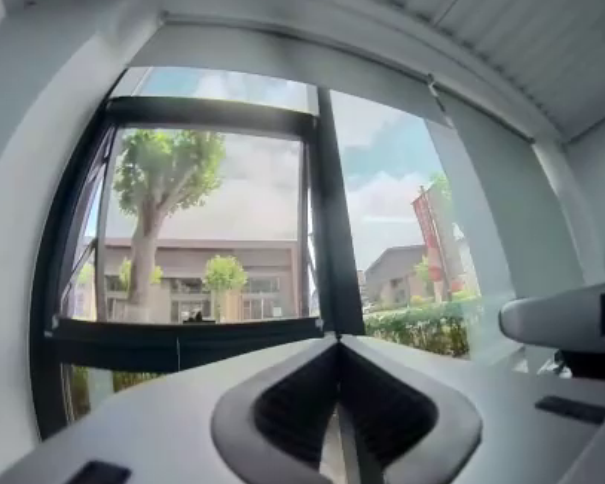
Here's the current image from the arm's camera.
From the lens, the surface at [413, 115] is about 1.028 m away.
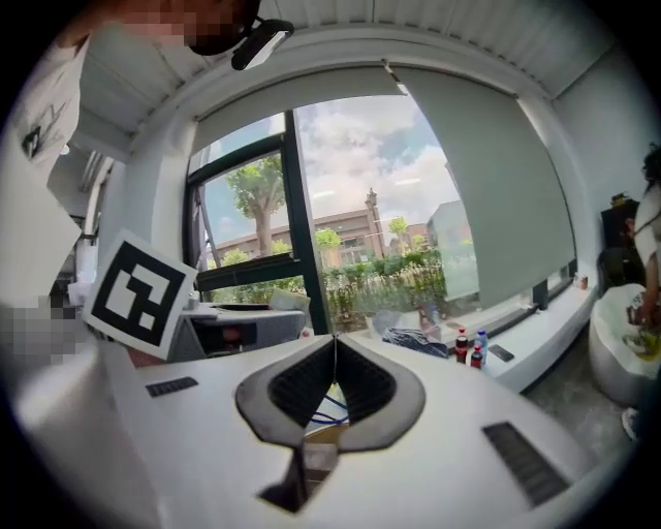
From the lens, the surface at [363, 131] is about 0.757 m away.
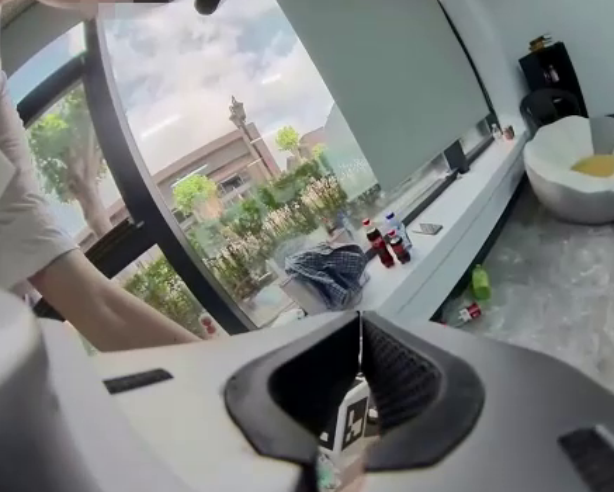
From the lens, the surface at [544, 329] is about 0.504 m away.
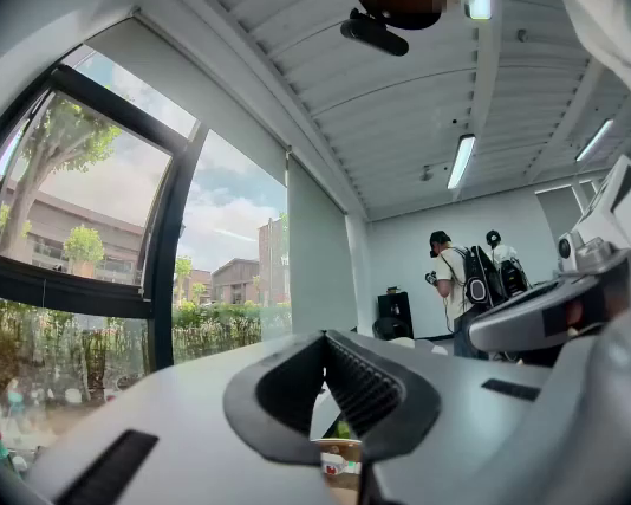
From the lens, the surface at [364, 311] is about 2.740 m away.
